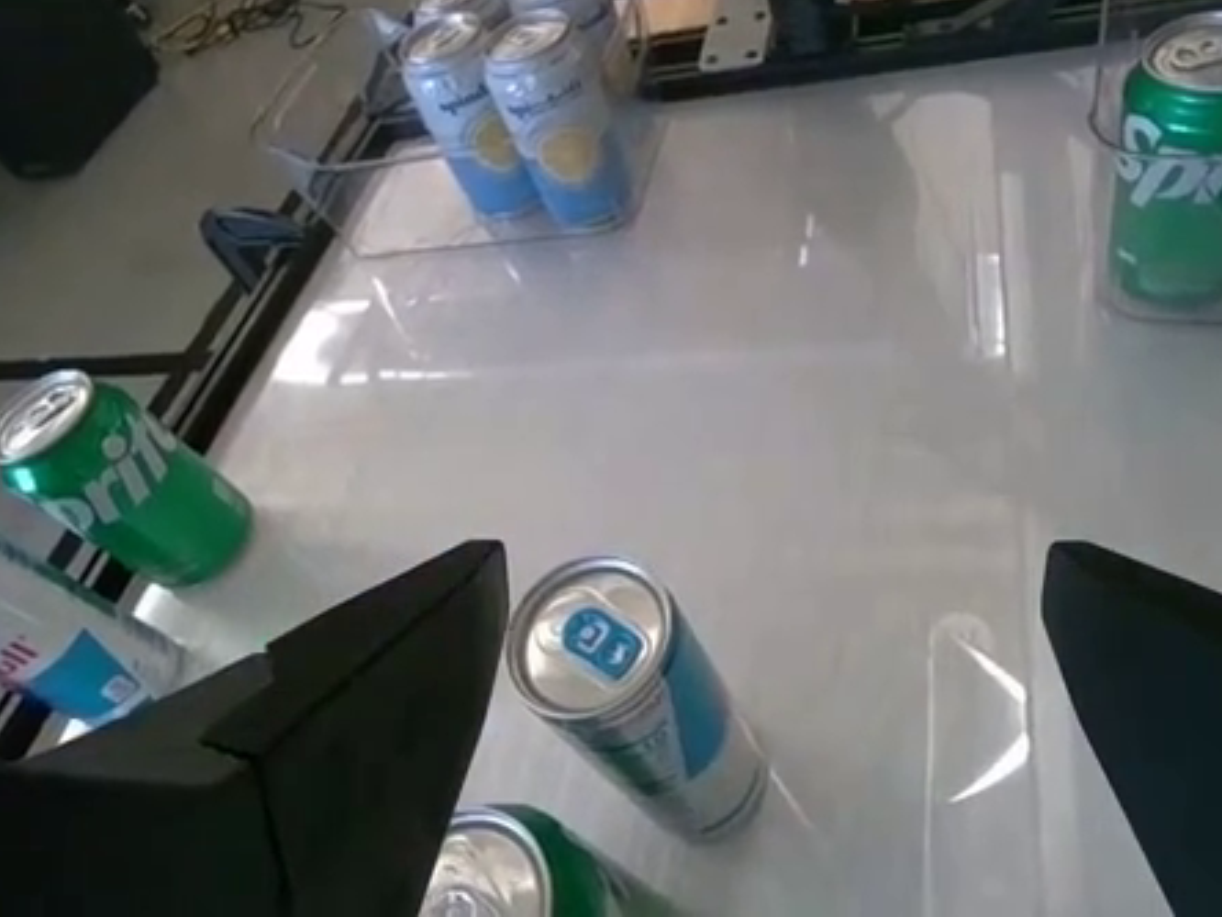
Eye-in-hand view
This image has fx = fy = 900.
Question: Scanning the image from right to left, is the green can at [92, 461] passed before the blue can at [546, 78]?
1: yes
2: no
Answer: 2

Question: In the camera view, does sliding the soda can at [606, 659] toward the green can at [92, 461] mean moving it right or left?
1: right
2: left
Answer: 2

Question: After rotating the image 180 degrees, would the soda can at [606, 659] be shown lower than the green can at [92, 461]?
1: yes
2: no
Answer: 2

